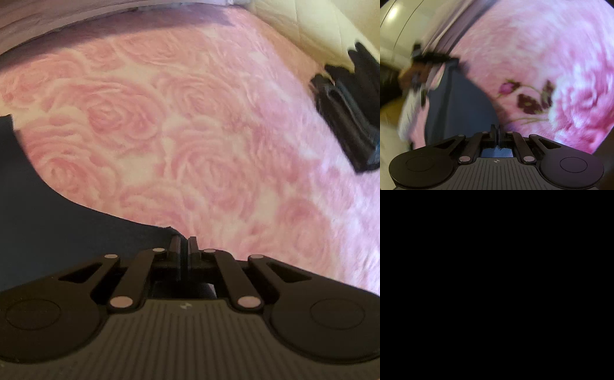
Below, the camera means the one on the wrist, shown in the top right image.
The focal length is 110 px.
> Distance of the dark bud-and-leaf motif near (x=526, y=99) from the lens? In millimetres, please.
Estimated at 196 millimetres.
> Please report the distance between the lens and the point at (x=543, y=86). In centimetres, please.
That's 18.1 centimetres.
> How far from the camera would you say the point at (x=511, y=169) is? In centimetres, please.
Estimated at 4.9 centimetres.
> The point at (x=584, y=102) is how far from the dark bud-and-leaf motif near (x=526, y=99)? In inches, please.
Close to 4.2 inches.
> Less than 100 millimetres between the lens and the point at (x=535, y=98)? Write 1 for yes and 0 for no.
0
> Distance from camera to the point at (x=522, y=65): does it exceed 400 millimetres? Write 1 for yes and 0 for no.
0
